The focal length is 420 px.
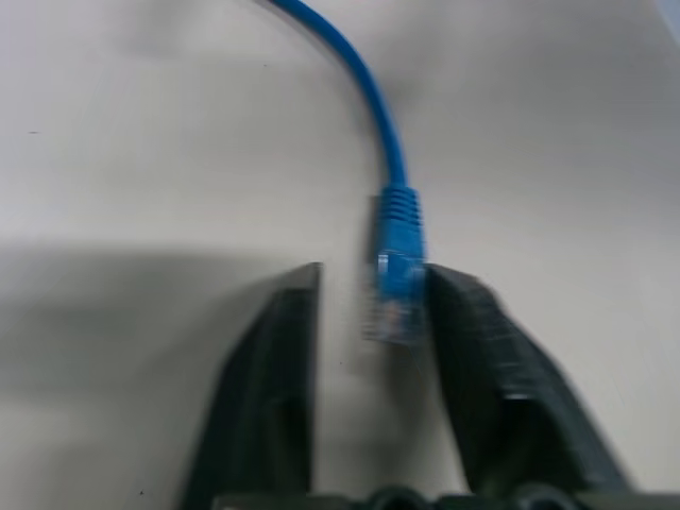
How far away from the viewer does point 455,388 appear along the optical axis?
7.6 centimetres

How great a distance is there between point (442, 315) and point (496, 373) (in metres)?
0.020

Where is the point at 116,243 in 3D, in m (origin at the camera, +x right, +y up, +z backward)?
(-0.054, 0.003, -0.101)

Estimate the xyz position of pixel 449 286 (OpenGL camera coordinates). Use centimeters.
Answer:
(2.2, -0.6, -8.4)

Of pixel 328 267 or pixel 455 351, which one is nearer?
pixel 455 351

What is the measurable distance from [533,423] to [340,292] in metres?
0.053

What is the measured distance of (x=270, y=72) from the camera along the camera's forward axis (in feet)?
0.408

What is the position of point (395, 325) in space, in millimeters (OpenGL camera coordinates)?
(12, -15, -93)

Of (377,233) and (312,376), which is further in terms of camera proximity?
(377,233)

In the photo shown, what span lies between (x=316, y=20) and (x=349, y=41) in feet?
0.041

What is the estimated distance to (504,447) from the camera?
0.065 meters

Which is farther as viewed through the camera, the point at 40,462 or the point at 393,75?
the point at 393,75

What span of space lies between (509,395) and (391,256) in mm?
40

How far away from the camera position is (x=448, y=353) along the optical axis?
7.9 cm

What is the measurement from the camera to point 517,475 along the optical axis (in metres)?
0.064

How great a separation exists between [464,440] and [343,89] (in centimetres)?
9.9

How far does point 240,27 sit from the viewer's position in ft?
0.424

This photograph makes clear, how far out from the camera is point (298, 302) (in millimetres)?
79

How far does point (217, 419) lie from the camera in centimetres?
6.3

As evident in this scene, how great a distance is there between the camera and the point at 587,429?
0.199 ft

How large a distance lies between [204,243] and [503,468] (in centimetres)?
7.9
